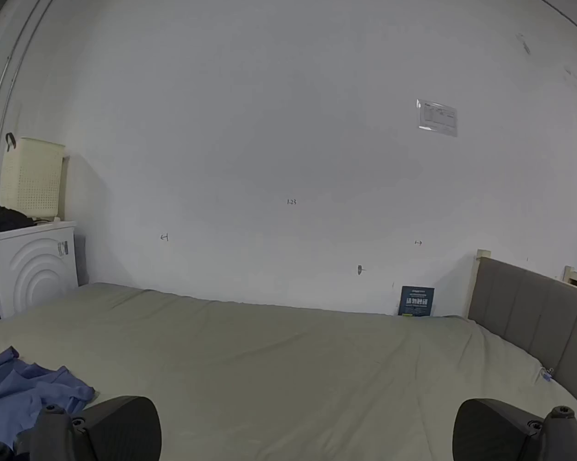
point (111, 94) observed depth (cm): 127
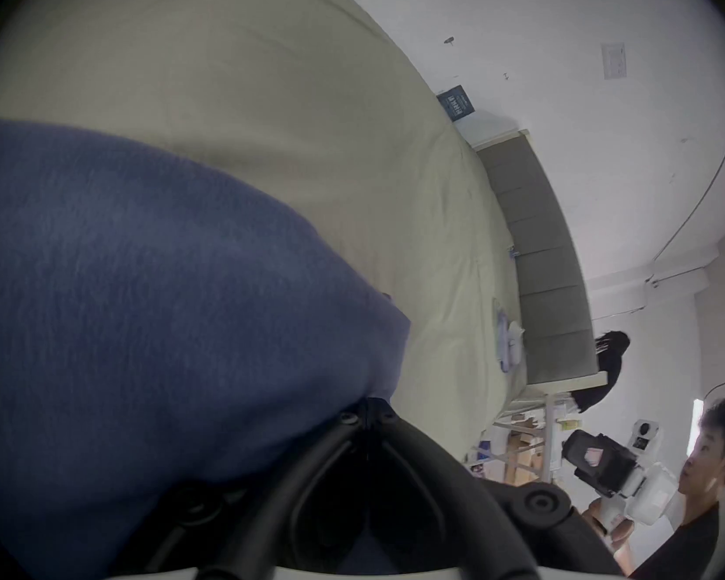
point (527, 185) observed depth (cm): 87
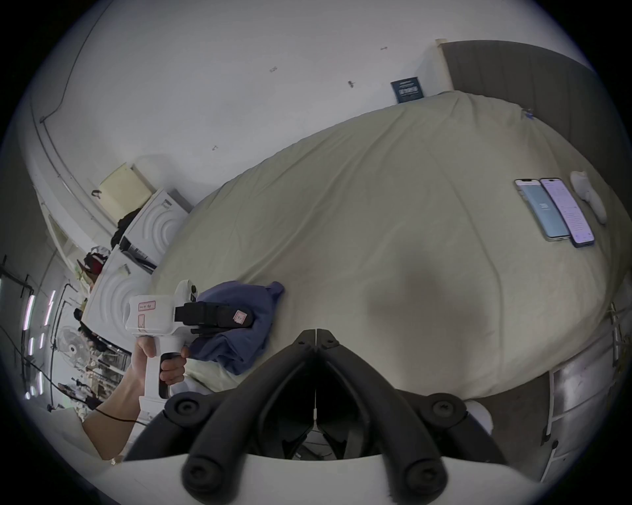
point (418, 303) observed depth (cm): 21
